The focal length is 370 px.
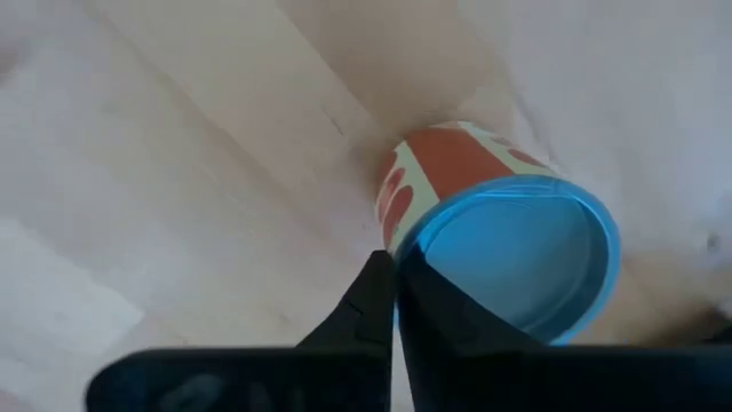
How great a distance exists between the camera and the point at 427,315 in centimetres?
7.1

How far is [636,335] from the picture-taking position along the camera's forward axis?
7.47 inches

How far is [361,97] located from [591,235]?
90 mm

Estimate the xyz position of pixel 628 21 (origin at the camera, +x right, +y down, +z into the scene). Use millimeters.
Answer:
(95, -65, 131)

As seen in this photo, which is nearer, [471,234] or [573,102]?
[471,234]

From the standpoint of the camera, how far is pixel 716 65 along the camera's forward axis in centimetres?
13.8

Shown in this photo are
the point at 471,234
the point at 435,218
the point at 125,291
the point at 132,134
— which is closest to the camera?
the point at 435,218

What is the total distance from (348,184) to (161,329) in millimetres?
118

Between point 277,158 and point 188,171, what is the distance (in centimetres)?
3.7

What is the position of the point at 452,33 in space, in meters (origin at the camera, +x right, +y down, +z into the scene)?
(0.032, -0.060, 0.131)

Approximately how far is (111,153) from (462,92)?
5.45 inches

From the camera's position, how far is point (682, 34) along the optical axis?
133mm

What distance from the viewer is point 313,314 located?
0.584 ft

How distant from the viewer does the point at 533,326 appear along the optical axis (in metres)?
0.120

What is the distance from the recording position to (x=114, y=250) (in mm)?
161

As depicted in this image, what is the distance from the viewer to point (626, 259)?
0.560ft

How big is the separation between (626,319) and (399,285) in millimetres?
163

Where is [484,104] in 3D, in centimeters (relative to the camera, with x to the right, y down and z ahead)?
(4.6, -3.8, 14.1)

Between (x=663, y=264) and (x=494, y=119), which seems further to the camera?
(x=663, y=264)

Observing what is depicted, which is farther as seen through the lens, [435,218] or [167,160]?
[167,160]

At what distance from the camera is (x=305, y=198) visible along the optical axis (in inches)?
6.07

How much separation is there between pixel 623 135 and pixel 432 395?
5.24 inches

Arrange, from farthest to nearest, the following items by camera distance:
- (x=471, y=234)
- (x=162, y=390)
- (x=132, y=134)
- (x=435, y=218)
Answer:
1. (x=132, y=134)
2. (x=471, y=234)
3. (x=435, y=218)
4. (x=162, y=390)
